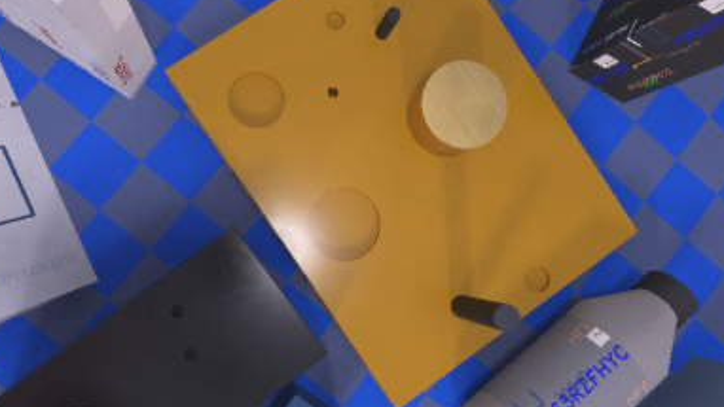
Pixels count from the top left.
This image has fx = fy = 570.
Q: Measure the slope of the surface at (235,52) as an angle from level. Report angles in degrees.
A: roughly 0°
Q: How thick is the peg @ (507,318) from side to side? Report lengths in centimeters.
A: roughly 1.2 cm
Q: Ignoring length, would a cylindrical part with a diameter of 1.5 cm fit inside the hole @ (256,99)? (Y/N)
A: Y
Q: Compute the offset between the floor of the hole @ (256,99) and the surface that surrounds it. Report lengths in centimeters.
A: roughly 0.5 cm
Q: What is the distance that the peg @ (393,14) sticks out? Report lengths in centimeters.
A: roughly 2.4 cm
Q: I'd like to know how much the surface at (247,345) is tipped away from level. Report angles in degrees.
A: roughly 0°
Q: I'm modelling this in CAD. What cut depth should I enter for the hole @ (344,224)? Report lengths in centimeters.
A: roughly 0.5 cm
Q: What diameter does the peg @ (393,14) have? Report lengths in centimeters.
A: roughly 0.8 cm
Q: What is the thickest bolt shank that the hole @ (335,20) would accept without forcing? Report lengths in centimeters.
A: roughly 1.0 cm
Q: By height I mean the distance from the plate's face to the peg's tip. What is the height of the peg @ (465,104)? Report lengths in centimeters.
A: roughly 2.7 cm
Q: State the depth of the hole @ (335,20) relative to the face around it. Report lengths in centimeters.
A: roughly 0.4 cm
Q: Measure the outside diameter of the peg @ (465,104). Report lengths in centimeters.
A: roughly 4.4 cm
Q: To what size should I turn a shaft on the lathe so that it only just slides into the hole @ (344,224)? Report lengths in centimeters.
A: roughly 3.9 cm
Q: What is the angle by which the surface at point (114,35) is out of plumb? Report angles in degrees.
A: roughly 0°
